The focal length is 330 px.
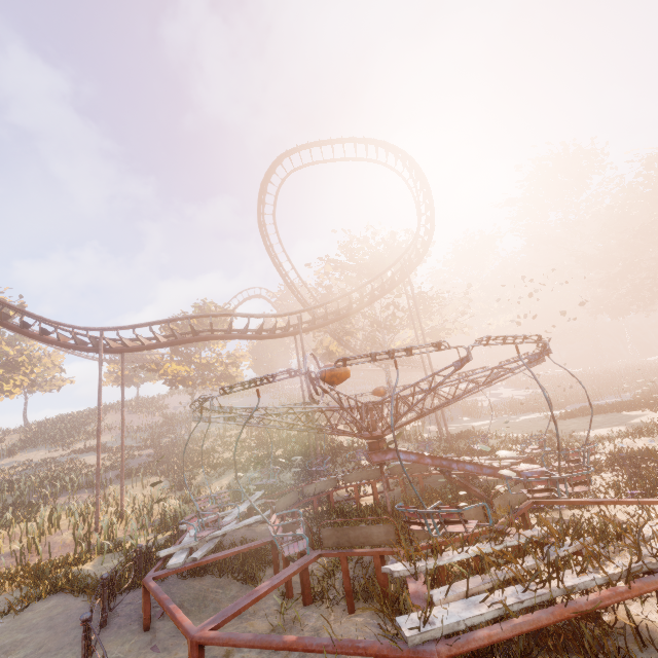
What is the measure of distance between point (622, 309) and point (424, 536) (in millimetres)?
59224

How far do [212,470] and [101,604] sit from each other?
1859cm

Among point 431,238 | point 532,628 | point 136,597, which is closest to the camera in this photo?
point 532,628

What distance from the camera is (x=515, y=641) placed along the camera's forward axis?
4.19 meters

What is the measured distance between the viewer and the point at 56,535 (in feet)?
47.3

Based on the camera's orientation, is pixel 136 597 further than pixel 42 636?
Yes

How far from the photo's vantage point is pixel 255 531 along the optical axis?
11539 mm

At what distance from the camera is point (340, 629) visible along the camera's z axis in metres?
5.13

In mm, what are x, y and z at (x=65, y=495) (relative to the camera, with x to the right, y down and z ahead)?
(-17747, 11174, 22141)

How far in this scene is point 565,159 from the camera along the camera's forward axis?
184 feet

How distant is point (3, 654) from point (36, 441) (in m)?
47.5

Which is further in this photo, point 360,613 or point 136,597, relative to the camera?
point 136,597

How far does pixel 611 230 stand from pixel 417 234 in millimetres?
47832

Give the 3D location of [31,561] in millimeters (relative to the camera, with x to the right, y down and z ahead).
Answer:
(-11379, 8903, 12578)

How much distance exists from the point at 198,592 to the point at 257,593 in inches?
162

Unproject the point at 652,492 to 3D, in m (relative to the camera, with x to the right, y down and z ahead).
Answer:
(7.79, 3.95, 7.92)

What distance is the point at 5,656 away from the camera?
632 cm

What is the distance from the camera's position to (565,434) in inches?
711

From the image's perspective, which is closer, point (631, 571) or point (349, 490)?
point (631, 571)

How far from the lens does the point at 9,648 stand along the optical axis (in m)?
6.56

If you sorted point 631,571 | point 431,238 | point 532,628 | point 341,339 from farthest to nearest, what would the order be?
1. point 341,339
2. point 431,238
3. point 631,571
4. point 532,628

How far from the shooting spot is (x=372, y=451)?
9328 millimetres

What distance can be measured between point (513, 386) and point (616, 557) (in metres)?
49.3
